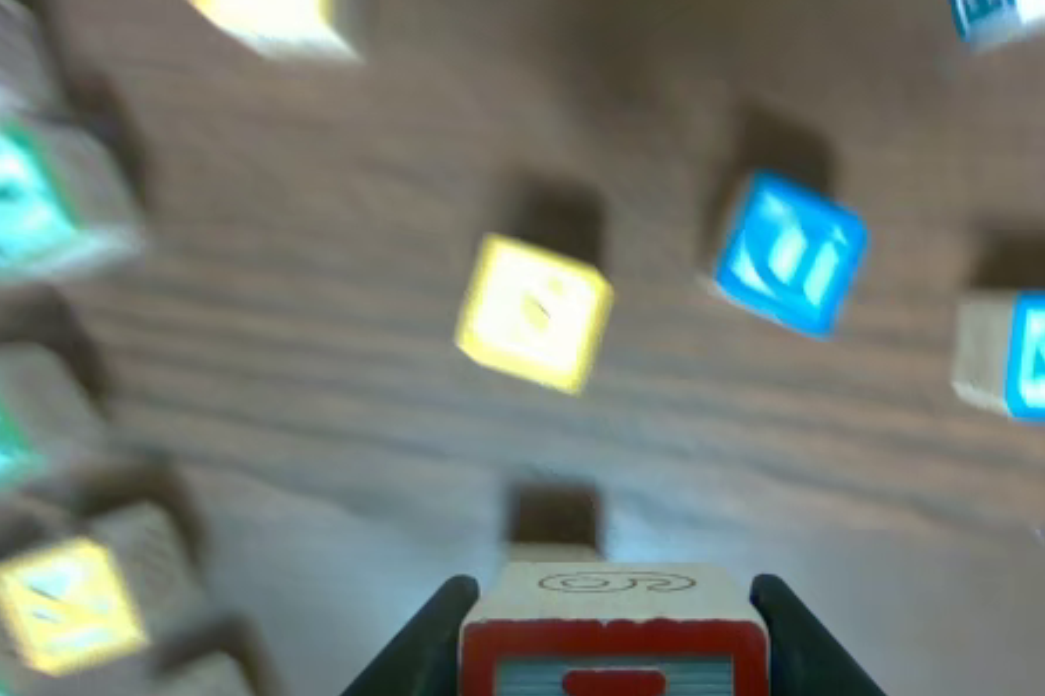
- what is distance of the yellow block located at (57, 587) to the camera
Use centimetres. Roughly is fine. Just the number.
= 20
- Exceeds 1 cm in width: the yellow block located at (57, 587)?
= yes
